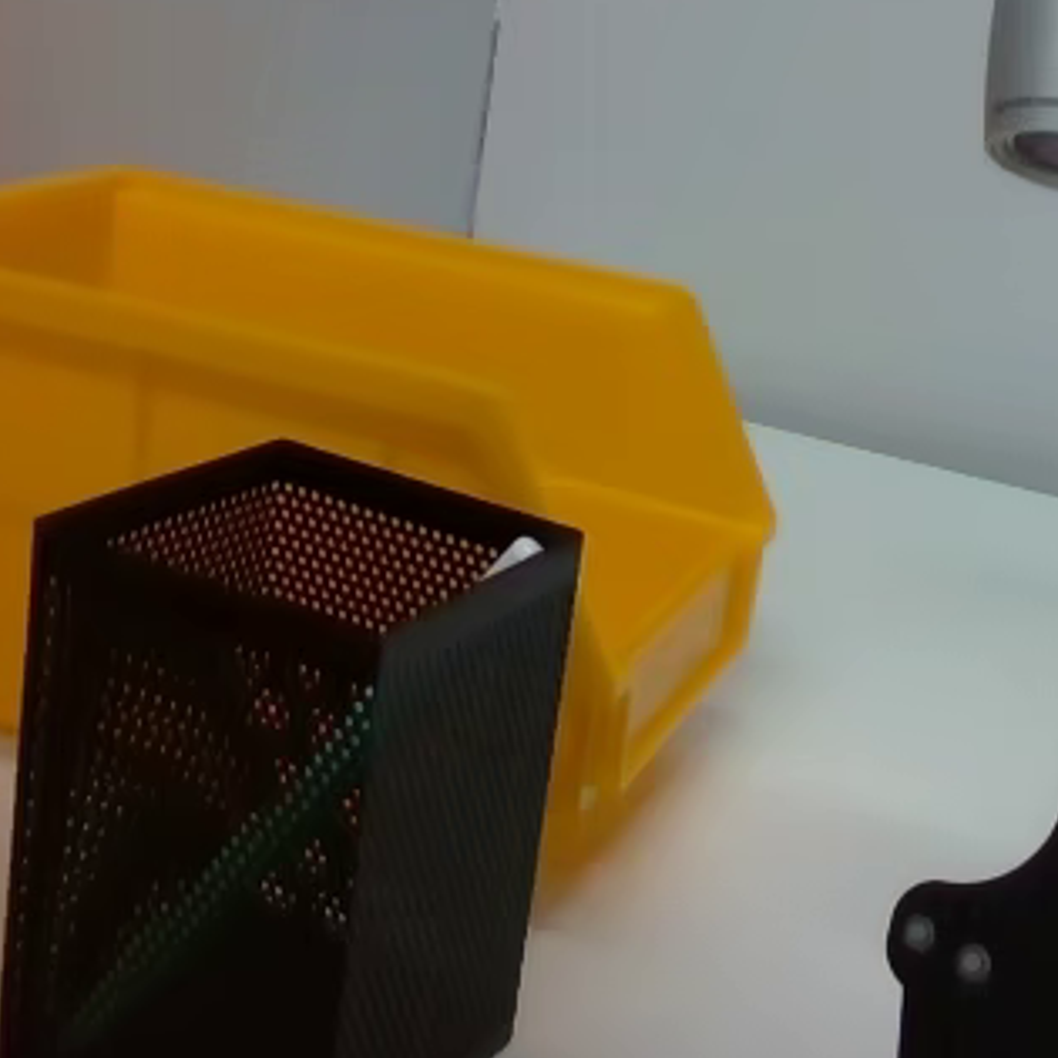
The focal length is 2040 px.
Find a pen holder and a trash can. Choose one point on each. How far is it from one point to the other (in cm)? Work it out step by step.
Pen holder: pixel (290, 821), depth ≈ 33.9 cm
Trash can: pixel (256, 384), depth ≈ 45.5 cm
Gap across the image ≈ 7.7 cm
Depth gap = 45.5 − 33.9 = 11.6 cm
Total distance = √(gap across the image² + depth gap²) = √(7.7² + 11.6²) = 13.9 cm
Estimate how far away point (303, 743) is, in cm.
33.5
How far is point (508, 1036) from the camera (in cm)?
41.5
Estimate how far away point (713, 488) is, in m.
0.563
